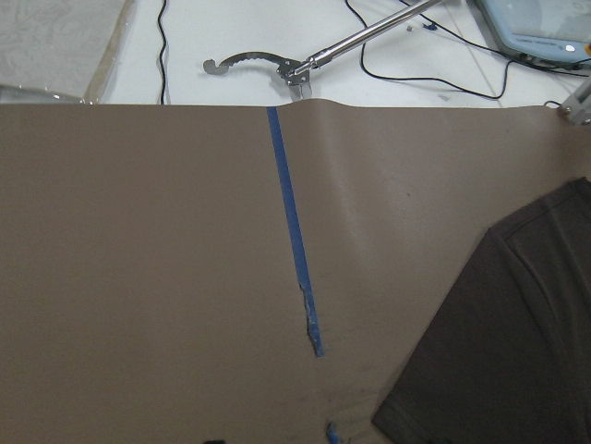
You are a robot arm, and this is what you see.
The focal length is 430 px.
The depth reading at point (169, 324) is 0.317 m.
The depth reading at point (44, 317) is 0.303 m.
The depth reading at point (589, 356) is 0.366 m.
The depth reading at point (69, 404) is 0.279 m.
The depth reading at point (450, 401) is 0.326 m.
